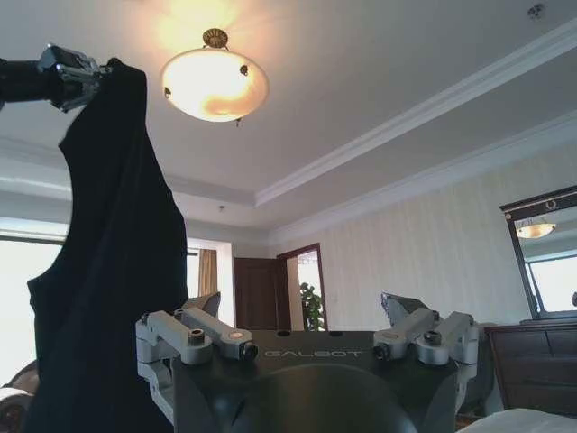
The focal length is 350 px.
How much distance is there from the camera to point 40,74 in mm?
430
